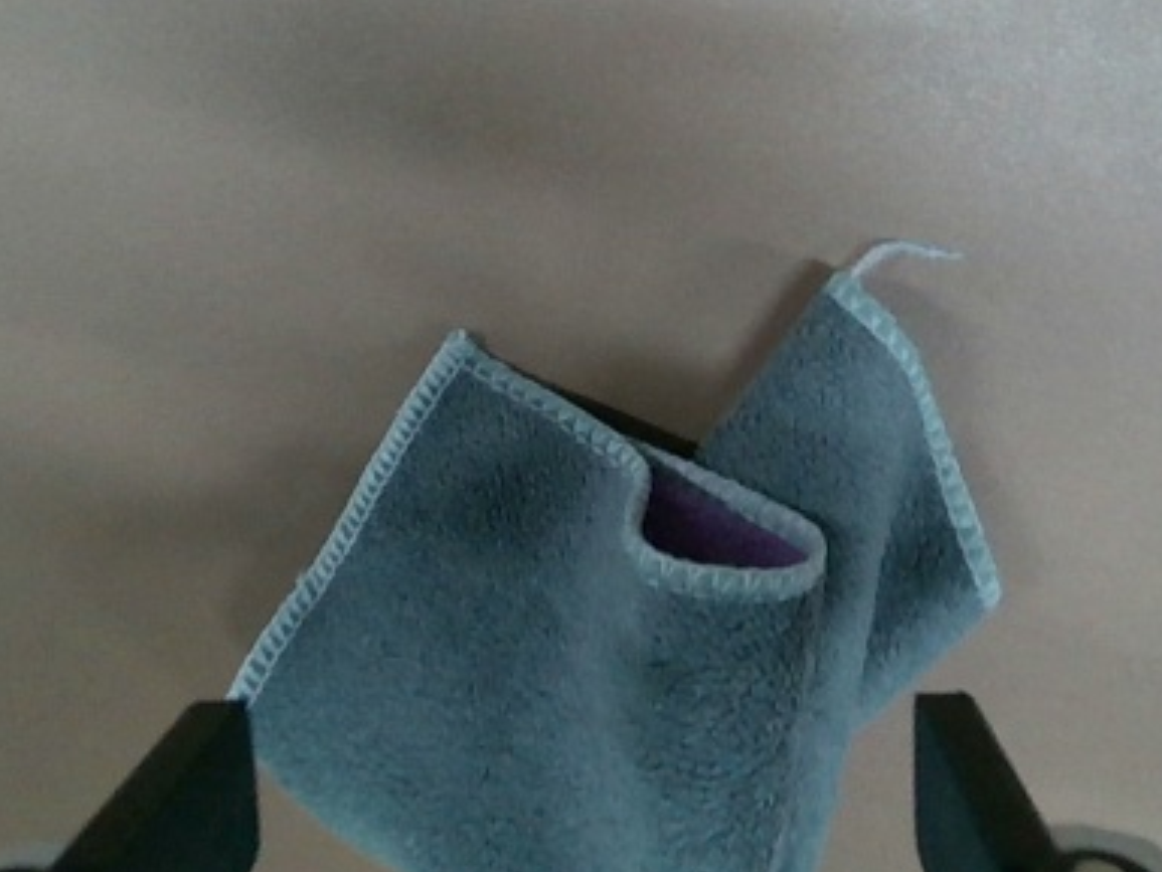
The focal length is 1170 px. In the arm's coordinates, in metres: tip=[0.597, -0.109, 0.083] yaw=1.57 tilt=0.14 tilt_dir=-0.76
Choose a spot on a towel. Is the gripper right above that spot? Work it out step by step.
Towel: pixel (574, 665)
Where the gripper would land: (622, 587)
Error right in the image ≈ -0.011 m
Error up in the image ≈ -0.023 m
Image right, in the arm's axes = (cos(yaw), sin(yaw)) = (cos(1.57), sin(1.57)) = (0.001, 1.000)
Image up, in the arm's axes = (-sin(yaw), cos(yaw)) = (-1.000, 0.001)
Move = error right × image right + error up × image up = -0.011 × (0.001, 1.000) + (-0.023) × (-1.000, 0.001) = (0.023, -0.011) m
Goal = tip + move = (0.597, -0.109) + (0.023, -0.011) = (0.620, -0.120) m
Distance to move = √(0.023² + (-0.011)²) = 0.025 m
Lined up (within 0.02 m)? 0.025 ≥ 0.02, so no
